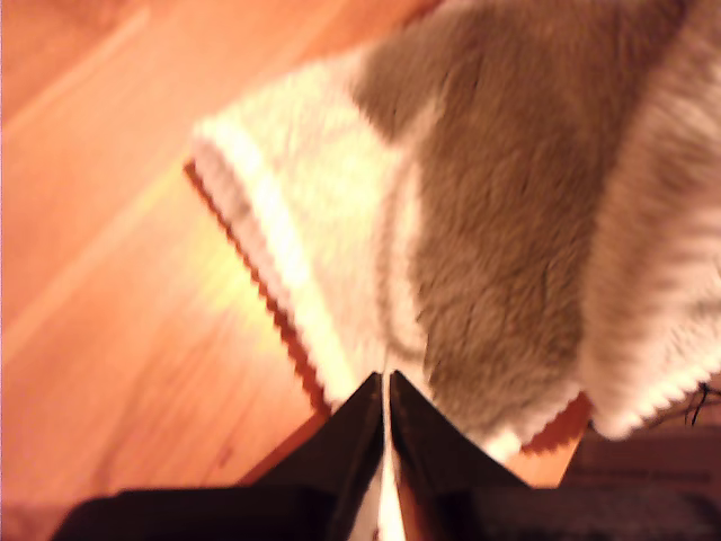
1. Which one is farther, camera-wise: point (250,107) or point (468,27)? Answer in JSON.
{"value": "point (468,27)"}
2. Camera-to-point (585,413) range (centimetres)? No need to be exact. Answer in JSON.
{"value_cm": 20}
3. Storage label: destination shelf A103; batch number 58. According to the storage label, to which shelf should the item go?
Shelf A103
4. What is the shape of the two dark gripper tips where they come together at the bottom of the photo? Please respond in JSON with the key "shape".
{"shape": "tapered"}
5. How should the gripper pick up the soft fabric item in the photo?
Pinch an edge gently and lift slowly.
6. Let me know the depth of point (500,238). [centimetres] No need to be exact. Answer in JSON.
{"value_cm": 20}
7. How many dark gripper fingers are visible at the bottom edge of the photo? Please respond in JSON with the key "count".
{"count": 2}
